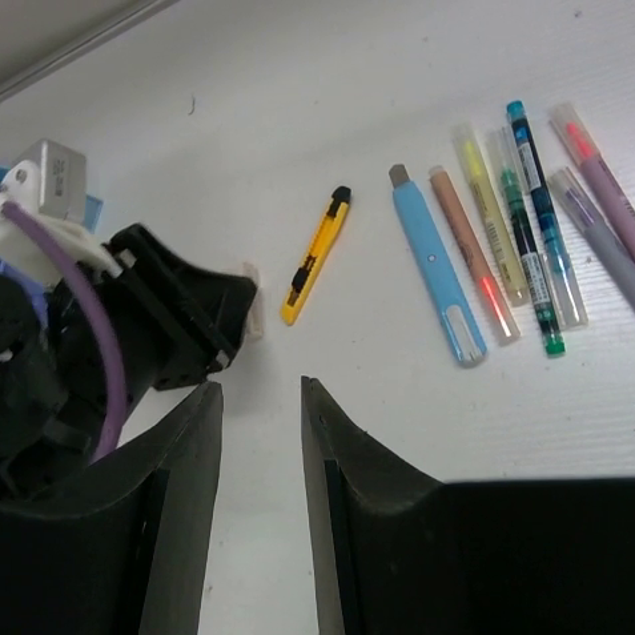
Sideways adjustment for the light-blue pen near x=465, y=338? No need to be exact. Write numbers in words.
right by eleven centimetres
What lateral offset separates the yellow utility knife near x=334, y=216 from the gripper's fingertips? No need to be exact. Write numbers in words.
right by four centimetres
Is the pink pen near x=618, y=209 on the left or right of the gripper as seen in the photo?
right
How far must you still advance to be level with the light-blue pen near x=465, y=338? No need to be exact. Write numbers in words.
eleven centimetres
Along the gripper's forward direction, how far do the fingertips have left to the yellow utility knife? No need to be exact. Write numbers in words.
twenty-one centimetres
